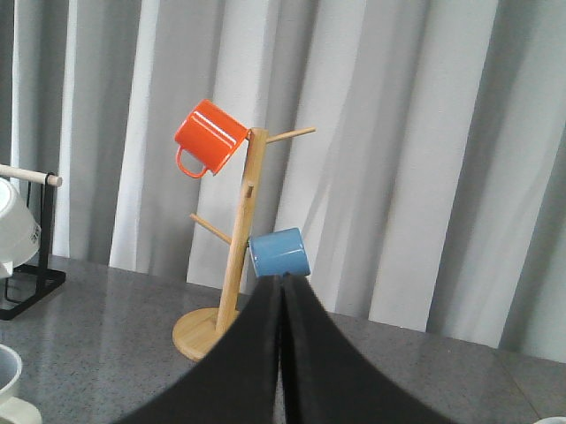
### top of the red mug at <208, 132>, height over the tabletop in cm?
30.1 centimetres

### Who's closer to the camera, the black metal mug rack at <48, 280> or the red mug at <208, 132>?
The red mug

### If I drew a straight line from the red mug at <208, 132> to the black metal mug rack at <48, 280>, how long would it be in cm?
34.9 centimetres

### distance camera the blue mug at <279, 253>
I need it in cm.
54.9 centimetres

